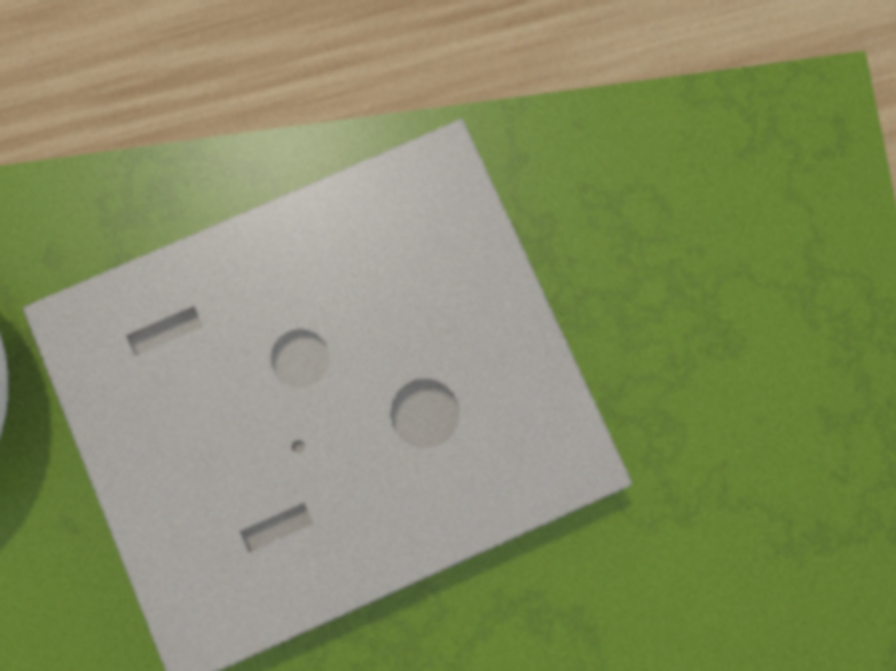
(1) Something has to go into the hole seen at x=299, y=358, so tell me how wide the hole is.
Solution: about 18 millimetres
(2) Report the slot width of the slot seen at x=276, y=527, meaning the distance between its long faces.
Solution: about 7 millimetres
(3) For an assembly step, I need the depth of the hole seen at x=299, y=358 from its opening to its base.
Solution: about 5 millimetres
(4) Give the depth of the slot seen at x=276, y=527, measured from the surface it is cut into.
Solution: about 6 millimetres
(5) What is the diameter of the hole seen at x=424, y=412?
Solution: about 21 millimetres
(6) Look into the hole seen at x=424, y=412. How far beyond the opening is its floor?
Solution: about 7 millimetres
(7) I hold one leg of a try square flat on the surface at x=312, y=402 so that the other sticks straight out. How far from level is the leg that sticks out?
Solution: about 90°
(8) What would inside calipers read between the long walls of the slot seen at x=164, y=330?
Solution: about 7 millimetres
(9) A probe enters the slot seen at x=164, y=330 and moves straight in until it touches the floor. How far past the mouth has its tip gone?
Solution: about 6 millimetres
